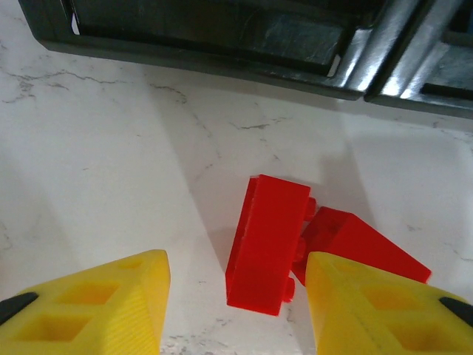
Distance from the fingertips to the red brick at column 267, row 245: 1.4 cm.
